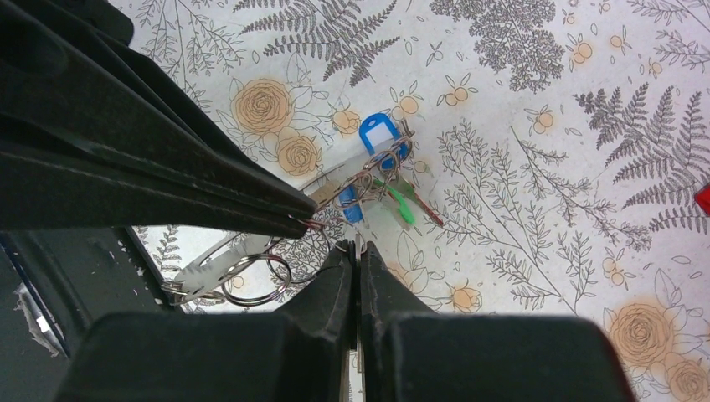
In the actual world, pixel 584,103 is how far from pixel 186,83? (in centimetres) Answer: 27.4
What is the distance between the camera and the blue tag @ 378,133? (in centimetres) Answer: 23.9
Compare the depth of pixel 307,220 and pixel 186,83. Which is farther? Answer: pixel 186,83
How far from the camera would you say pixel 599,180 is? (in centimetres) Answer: 24.4
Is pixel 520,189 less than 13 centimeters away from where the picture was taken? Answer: no
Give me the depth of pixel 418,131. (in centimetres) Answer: 24.4
